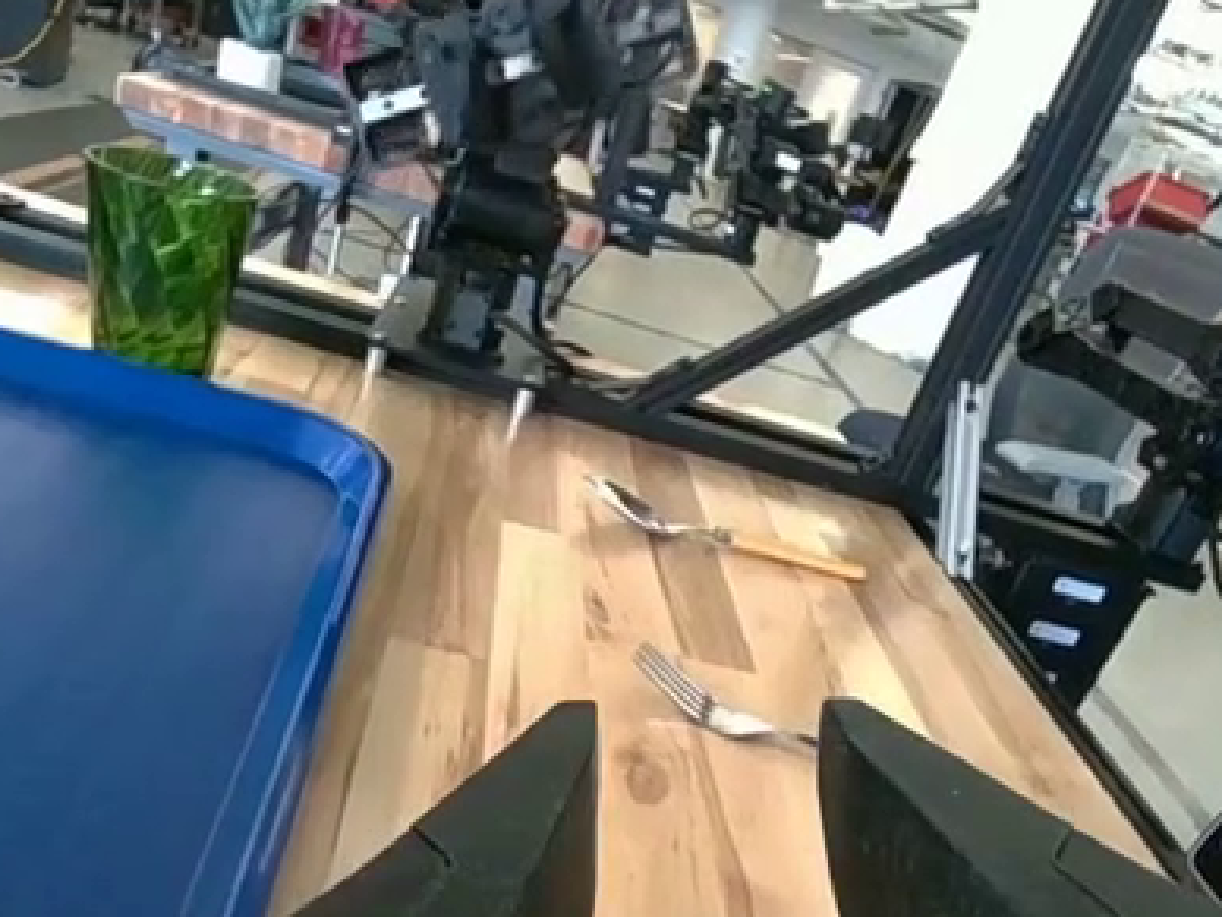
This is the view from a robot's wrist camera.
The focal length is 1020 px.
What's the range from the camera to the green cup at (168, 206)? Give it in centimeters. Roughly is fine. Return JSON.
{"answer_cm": 53}
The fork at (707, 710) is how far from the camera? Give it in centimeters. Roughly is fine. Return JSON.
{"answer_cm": 46}
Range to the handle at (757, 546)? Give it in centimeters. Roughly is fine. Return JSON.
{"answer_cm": 64}
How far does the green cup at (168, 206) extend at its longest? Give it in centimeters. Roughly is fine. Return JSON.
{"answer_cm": 11}
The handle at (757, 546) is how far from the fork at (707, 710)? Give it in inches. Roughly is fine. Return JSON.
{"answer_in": 8}
